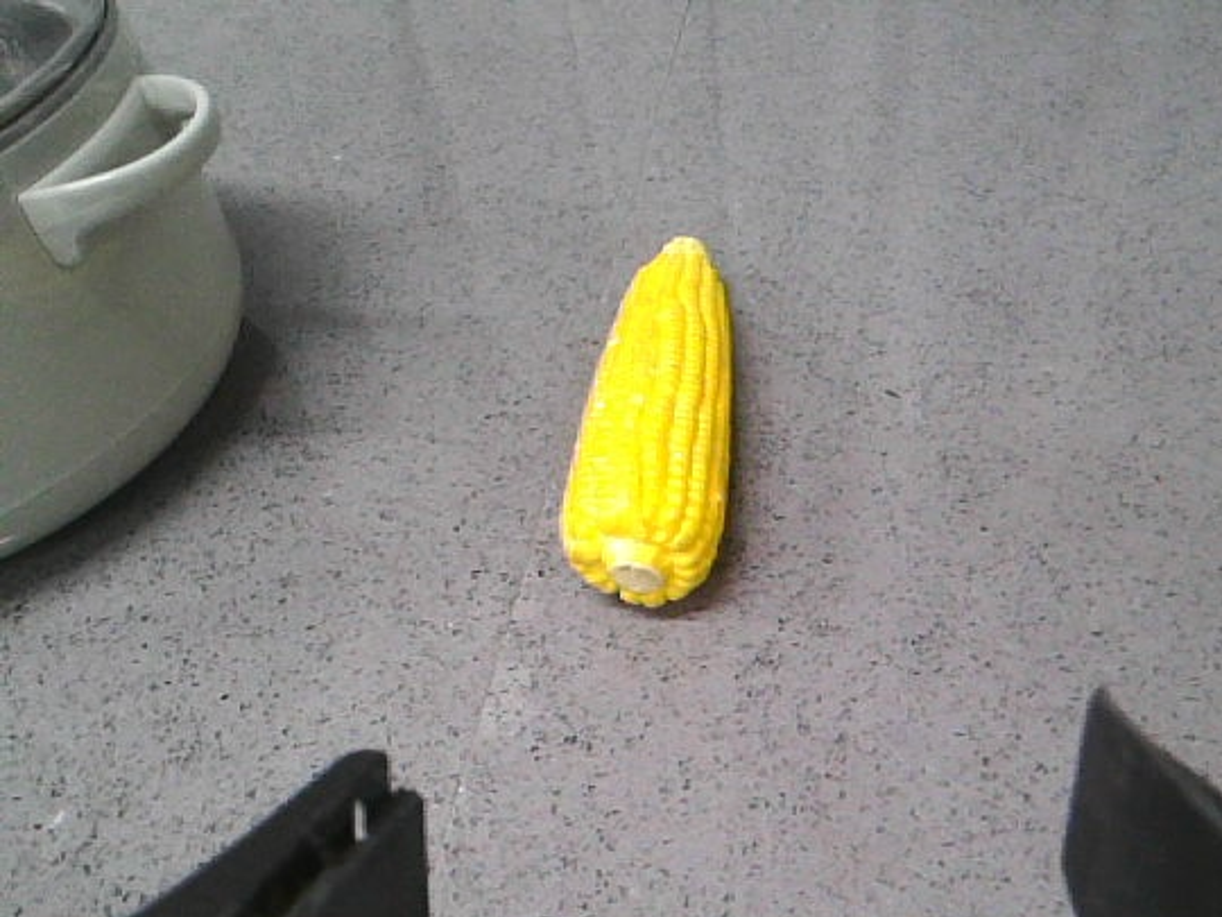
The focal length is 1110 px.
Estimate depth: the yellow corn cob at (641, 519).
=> 13.3 in
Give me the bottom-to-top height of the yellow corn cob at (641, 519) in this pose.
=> 1.8 in
